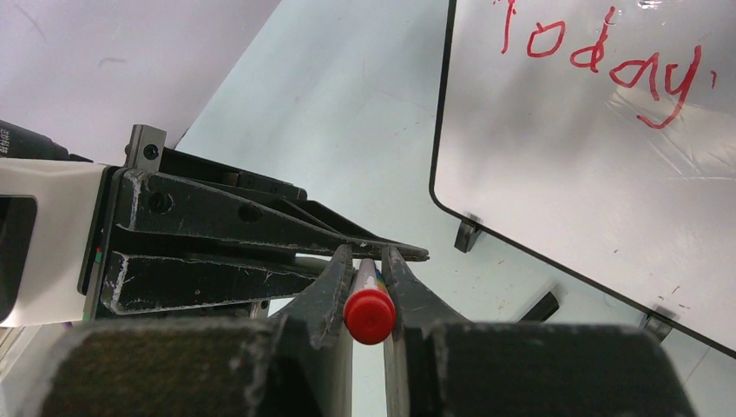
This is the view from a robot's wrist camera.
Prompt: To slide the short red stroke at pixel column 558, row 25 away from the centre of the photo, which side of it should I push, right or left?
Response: left

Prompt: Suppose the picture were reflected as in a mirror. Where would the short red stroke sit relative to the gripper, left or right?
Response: left

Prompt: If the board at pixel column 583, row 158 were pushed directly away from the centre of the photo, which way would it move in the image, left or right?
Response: right

